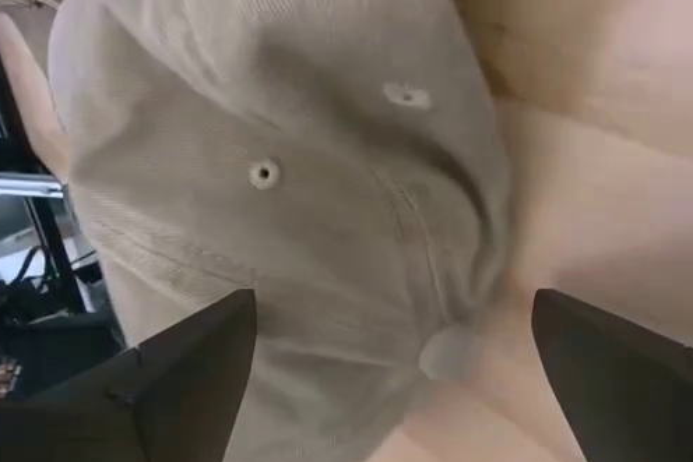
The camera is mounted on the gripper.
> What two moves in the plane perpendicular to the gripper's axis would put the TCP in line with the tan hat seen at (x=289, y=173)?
left by 26mm, up by 32mm
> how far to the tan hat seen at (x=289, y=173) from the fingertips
41mm
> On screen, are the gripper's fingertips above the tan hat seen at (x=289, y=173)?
no
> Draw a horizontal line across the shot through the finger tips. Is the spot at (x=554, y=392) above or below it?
below
